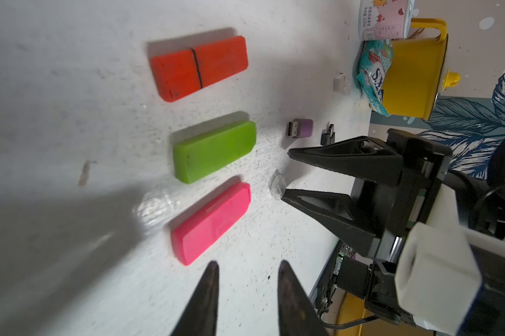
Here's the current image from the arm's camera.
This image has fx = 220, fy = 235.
How far from the camera would you say the orange usb drive at (186,70) is? Reply in plain English. Somewhere near 9.1cm.
How far from the camera would you say the small pink cover is? Reply in plain English. Somewhere near 11.3cm.
What's the biggest dimension of the small pink cover? Reply in plain English. 5.7cm end to end.
What is the Euclidean distance between the orange usb drive at (186,70) and the small pink cover at (197,233)? Reply in plain English. My estimate is 7.4cm.
